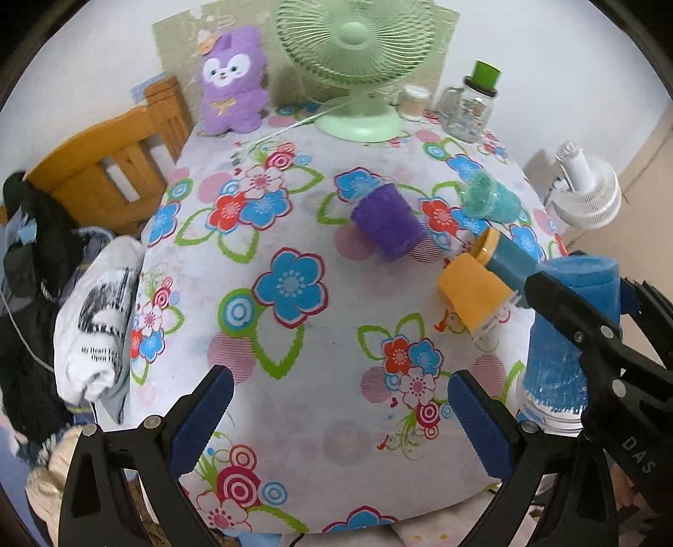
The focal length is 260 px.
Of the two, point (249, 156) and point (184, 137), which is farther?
point (184, 137)

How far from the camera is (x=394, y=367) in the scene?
260 millimetres

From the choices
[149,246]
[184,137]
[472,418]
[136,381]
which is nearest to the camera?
[472,418]

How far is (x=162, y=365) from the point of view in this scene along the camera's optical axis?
243 mm

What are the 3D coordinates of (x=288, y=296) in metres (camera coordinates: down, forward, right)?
(0.004, 0.285, -0.056)

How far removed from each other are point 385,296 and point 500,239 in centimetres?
16.0

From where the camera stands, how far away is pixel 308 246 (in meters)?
0.312

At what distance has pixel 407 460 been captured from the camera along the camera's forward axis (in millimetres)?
221

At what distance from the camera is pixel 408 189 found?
0.359 metres

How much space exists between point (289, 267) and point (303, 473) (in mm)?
229

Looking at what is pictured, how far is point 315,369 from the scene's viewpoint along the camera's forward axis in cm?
25.6

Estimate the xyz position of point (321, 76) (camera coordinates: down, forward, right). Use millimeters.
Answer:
(-310, 274, -25)

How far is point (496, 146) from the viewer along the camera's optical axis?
1.485 ft

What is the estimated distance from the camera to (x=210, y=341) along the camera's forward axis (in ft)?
0.851

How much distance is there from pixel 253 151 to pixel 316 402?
0.401 m

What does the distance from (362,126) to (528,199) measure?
0.353m

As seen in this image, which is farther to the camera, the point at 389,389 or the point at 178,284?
the point at 178,284

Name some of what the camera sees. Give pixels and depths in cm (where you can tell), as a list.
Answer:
- green fan (358,63)
- yellow cup (471,290): 24.3 cm
- purple plush (231,84): 31.0 cm
- teal glittery cup (490,202): 29.2 cm
- jar (473,105): 35.2 cm
- purple cup (389,221): 26.5 cm
